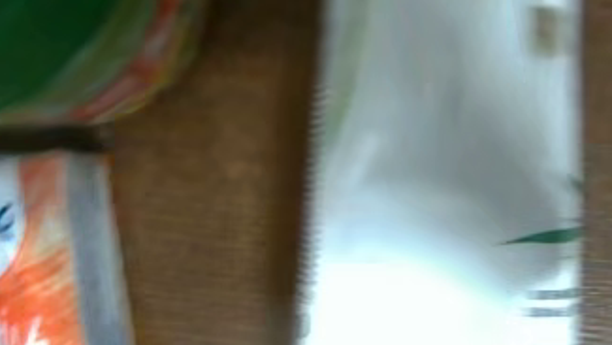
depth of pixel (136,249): 6.9 inches
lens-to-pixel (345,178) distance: 4.8 inches
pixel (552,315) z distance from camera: 4.8 inches
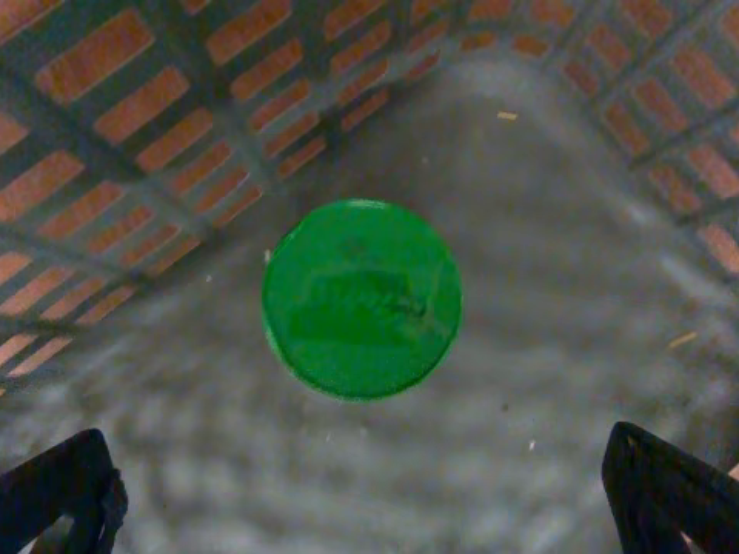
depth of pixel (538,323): 9.6 inches
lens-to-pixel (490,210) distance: 9.6 inches
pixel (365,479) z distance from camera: 9.3 inches
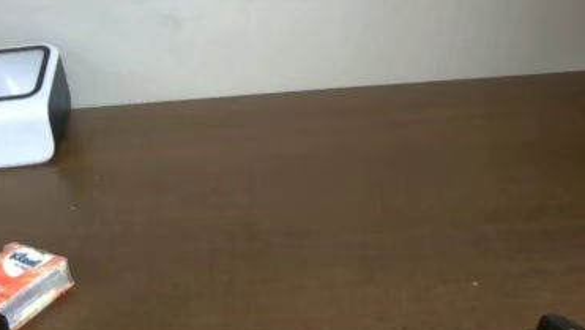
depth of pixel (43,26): 22.4 inches
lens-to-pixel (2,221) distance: 16.6 inches
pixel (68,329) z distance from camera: 12.6 inches
